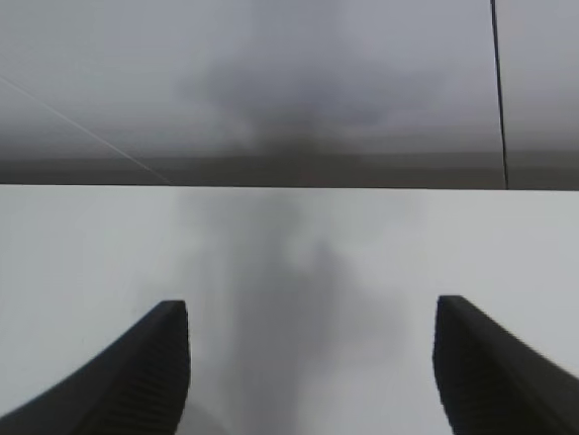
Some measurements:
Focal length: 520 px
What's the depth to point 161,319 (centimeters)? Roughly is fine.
around 11 centimetres
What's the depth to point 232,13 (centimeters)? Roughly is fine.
around 36 centimetres
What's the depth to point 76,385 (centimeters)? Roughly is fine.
around 8 centimetres
